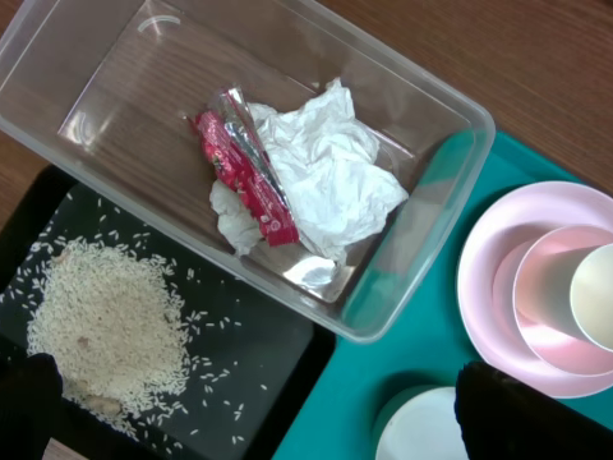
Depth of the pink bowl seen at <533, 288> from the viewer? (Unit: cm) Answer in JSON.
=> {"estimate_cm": 32.1}
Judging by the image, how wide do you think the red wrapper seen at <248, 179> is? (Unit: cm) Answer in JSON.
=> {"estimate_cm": 3.9}
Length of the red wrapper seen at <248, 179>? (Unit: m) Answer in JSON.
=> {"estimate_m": 0.120}
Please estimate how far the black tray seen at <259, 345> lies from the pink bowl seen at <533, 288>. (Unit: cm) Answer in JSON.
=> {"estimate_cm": 22.5}
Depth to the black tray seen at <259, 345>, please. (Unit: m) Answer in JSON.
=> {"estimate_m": 0.363}
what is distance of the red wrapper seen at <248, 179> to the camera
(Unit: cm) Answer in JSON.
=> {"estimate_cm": 32.2}
